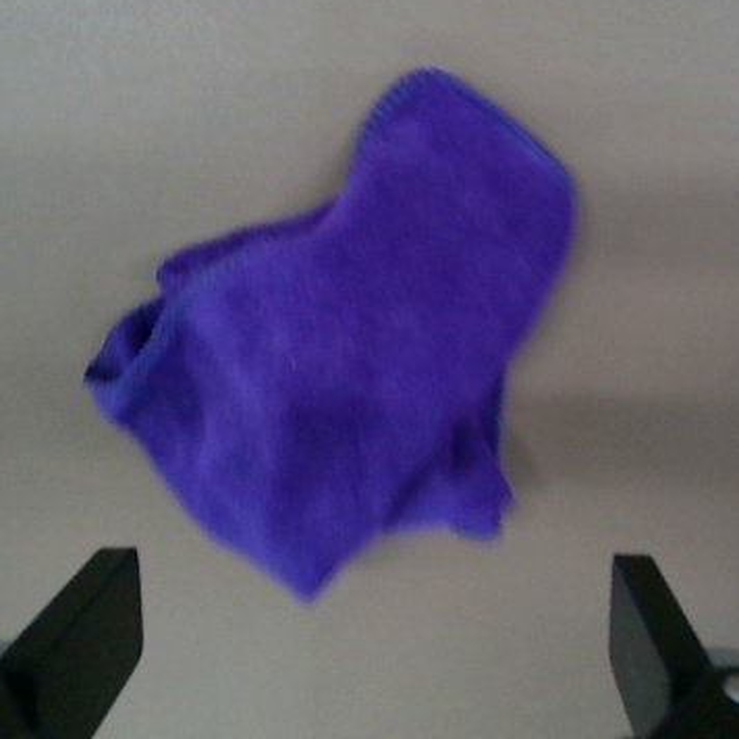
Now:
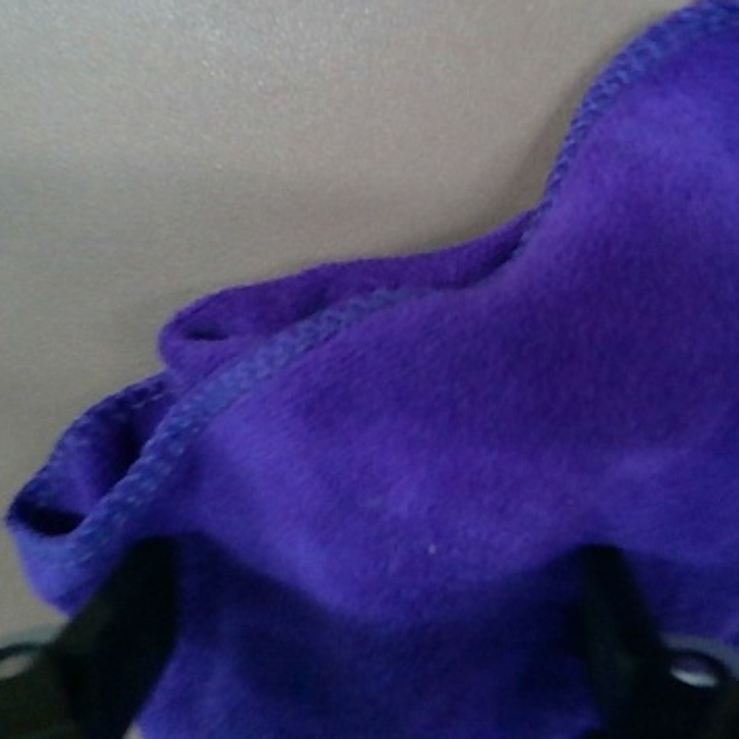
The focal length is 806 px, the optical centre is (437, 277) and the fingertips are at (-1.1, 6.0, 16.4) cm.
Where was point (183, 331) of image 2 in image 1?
[168, 268]
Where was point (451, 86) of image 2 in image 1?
[287, 123]
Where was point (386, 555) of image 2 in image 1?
[274, 372]
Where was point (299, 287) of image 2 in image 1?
[223, 241]
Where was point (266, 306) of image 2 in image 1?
[209, 251]
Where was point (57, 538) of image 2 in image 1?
[113, 382]
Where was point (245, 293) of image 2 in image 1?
[200, 246]
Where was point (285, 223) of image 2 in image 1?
[212, 205]
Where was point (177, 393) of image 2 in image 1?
[167, 301]
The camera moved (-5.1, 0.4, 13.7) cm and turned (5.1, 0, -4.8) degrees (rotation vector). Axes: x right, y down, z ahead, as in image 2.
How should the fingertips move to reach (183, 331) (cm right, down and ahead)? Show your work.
In image 1: (168, 268)
Lens distortion: small, but the parallax is too slight for a reliable depth
Depth by eye ≈ 15.0 cm
Right of the camera = (x − centre x) × depth ÷ focal length = (183 − 437) × 15.0 ÷ 806 = -4.7 cm
Down from the camera = (y − centre y) × depth ÷ focal length = (331 − 277) × 15.0 ÷ 806 = 1.0 cm
Offset = (right, down, depth) − fingertips = (-4.7, 1.0, 15.0) − (-1.1, 6.0, 16.4) = (-3.6, -5.0, -1.4) cm
Is that point where the fingertips would close? no
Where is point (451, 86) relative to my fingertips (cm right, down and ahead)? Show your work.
In image 1: (287, 123)
Lens distortion: small
With the camera's turn undone = (287, 123) rotated by (-5.1, 0, 4.8) degrees = (299, 184)
Shift in x = 299 − 451 = -152 px
Pixels from centre = 299 − 437 = -138 px
Depth = (focal length × move right − pixels from centre × move ahead) ÷ shift = (806 × (-5.1) − (-138) × 13.7) ÷ (-152) = (-4110.6 − (-1890.6)) ÷ (-152) = -2220 ÷ (-152) = 14.6 cm
Right of the camera = (x − centre x) × depth ÷ focal length = (451 − 437) × 14.6 ÷ 806 = 0.3 cm
Down from the camera = (y − centre y) × depth ÷ focal length = (86 − 277) × 14.6 ÷ 806 = -3.5 cm
Offset = (right, down, depth) − fingertips = (0.3, -3.5, 14.6) − (-1.1, 6.0, 16.4) = (1.4, -9.5, -1.8) cm
Is that point where the fingertips would close? no
